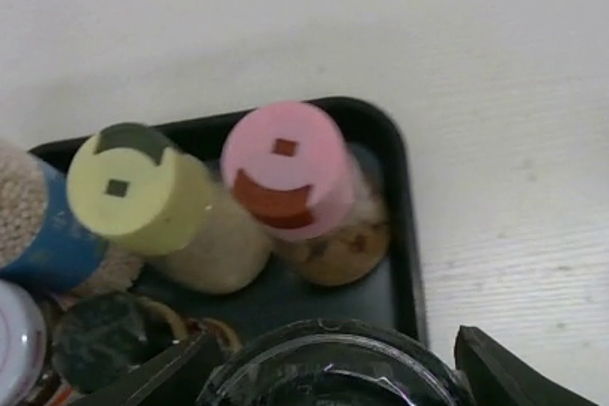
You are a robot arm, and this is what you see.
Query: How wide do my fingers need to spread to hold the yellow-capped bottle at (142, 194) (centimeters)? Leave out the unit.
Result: 4.6
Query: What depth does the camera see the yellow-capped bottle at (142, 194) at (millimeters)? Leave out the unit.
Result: 225
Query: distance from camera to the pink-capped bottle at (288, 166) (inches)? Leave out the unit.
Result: 8.6
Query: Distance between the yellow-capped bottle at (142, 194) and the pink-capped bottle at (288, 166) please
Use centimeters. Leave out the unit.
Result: 5.8
